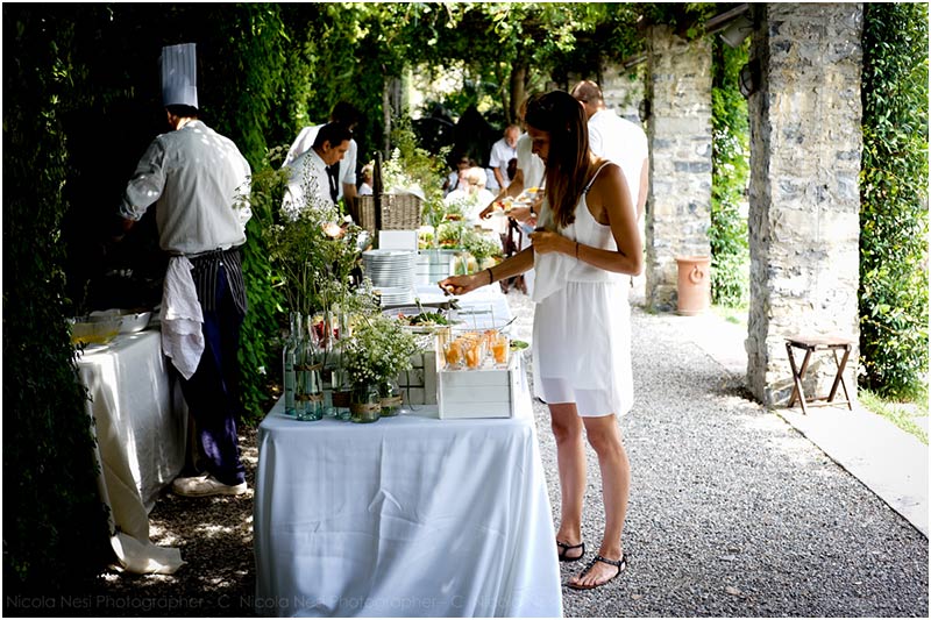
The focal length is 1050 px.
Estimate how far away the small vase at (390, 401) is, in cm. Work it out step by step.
Edge pixels: (391, 380), (391, 416)
Actual size ≈ 11.0 cm
Size in pixels = 416 - 380 = 36 px
Distance = focal length · actual size / size in pixels = 1050 · 11.0 / 36 = 320.8 cm
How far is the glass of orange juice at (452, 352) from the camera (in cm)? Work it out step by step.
Edge pixels: (452, 341), (454, 368)
Actual size ≈ 8.3 cm
Size in pixels = √((454 - 452)² + (368 - 341)²) = 27 px
Distance = focal length · actual size / size in pixels = 1050 · 8.3 / 27 = 322.8 cm
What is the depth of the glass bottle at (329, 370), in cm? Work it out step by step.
Edge pixels: (329, 310), (332, 416)
Actual size ≈ 33.4 cm
Size in pixels = √((332 - 329)² + (416 - 310)²) = 106 px
Distance = focal length · actual size / size in pixels = 1050 · 33.4 / 106 = 330.8 cm
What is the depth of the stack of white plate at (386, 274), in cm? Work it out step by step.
Edge pixels: (389, 249), (389, 305)
Actual size ≈ 26.5 cm
Size in pixels = 305 - 249 = 56 px
Distance = focal length · actual size / size in pixels = 1050 · 26.5 / 56 = 496.9 cm
